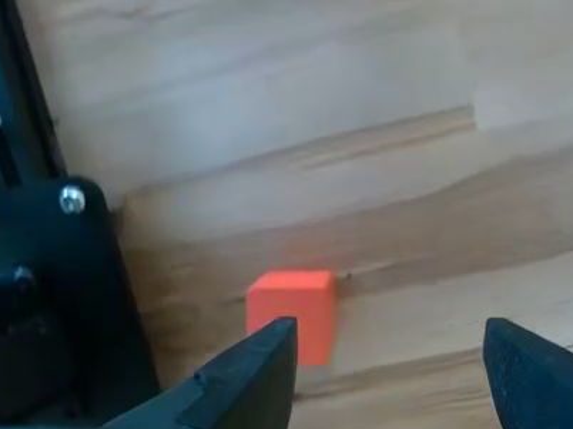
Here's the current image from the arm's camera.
Question for the scene: gripper goes 3.9 cm ahead in its facing direction — is the orange-red block still beyond it?
A) No
B) Yes
B) Yes
Is the orange-red block sitting left or right of the fingertips?
A) right
B) left
B) left
